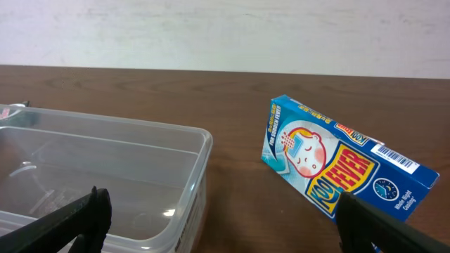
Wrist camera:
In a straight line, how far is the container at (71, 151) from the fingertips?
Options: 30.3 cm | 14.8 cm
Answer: 30.3 cm
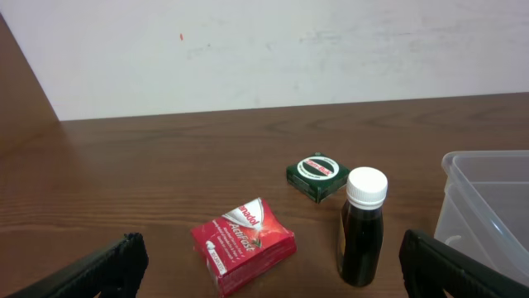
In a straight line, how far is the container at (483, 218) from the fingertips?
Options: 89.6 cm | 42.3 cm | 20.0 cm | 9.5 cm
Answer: 20.0 cm
